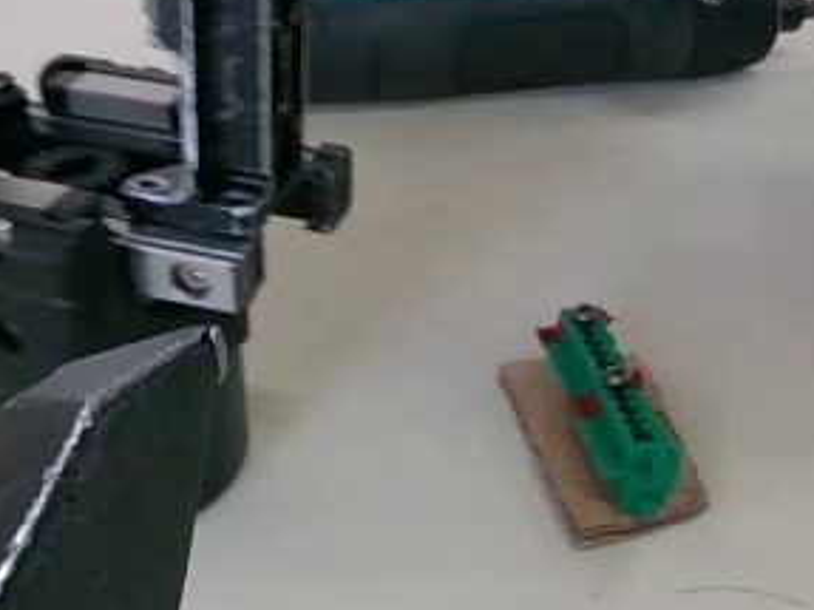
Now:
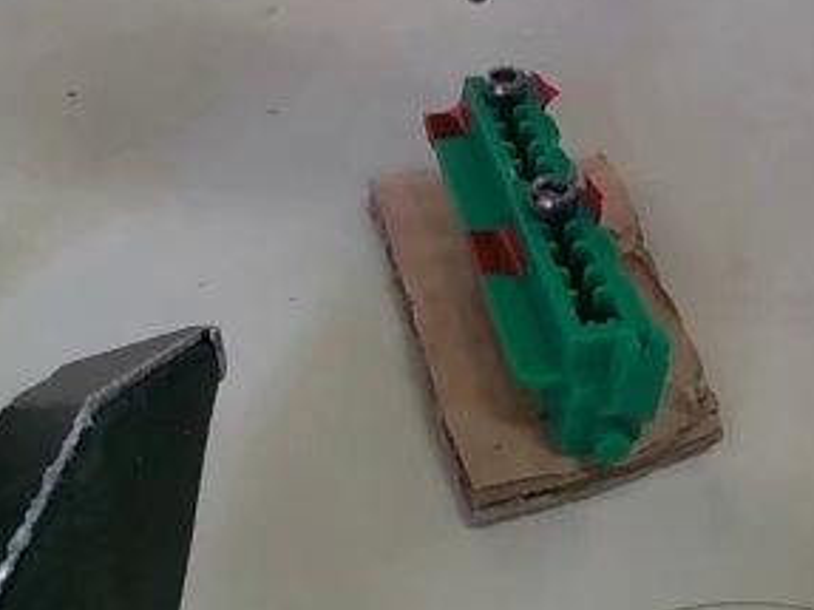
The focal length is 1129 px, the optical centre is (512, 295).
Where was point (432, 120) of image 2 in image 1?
[540, 332]
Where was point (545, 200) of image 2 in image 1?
[613, 378]
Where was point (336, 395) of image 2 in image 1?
[495, 484]
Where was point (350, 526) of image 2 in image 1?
[512, 549]
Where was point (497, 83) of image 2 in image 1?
[580, 313]
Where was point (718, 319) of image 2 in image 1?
[706, 446]
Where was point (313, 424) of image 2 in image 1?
[485, 498]
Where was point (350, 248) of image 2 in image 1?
[491, 404]
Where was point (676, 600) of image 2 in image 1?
[686, 587]
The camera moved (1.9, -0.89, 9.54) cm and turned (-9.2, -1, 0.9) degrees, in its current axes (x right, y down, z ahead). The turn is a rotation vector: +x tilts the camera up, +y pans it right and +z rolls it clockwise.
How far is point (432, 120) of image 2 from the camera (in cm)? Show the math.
Same point in image 1: (540, 332)
Lens distortion: small
With the camera's turn undone = (540, 332) rotated by (9.2, 1, -0.9) degrees = (559, 149)
Parallax in x = 559 - 432 = 127 px
Pixels from centre = 559 - 512 = 47 px
Depth = (focal length × move right - pixels from centre × move ahead) / parallax = (1129 × 1.9 - 47 × 9.54) / 127 = (2145.1 - 448.38) / 127 = 1696.72 / 127 = 13.4 cm
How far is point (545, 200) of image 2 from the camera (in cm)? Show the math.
Same point in image 1: (613, 378)
Lens distortion: small
With the camera's turn undone = (613, 378) rotated by (9.2, 1, -0.9) degrees = (633, 195)
Parallax in x = 633 - 545 = 88 px
Pixels from centre = 633 - 512 = 121 px
Depth = (focal length × move right - pixels from centre × move ahead) / parallax = (1129 × 1.9 - 121 × 9.54) / 88 = (2145.1 - 1154.34) / 88 = 990.76 / 88 = 11.3 cm
